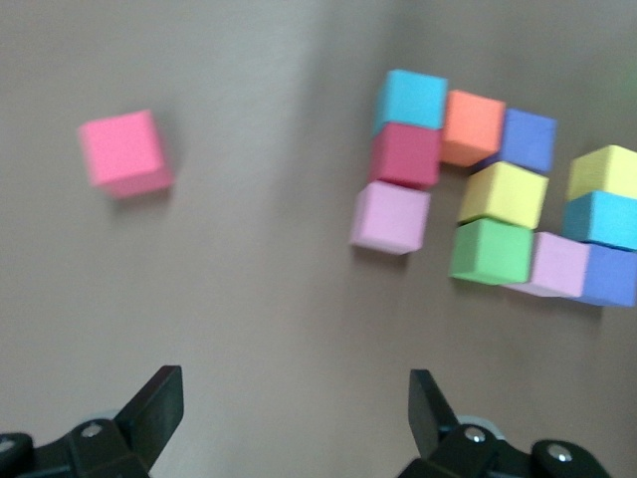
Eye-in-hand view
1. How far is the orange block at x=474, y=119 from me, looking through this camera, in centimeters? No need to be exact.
I'd say 42 cm.
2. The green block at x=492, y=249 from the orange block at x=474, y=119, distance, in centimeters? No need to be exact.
15 cm or so.
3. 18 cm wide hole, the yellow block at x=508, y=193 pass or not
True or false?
True
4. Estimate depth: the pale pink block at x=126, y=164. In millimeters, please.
The pale pink block at x=126, y=164 sits about 369 mm away.
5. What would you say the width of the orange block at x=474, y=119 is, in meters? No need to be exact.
The orange block at x=474, y=119: about 0.07 m.
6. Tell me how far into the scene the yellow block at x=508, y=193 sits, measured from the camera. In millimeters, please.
The yellow block at x=508, y=193 sits about 418 mm away.
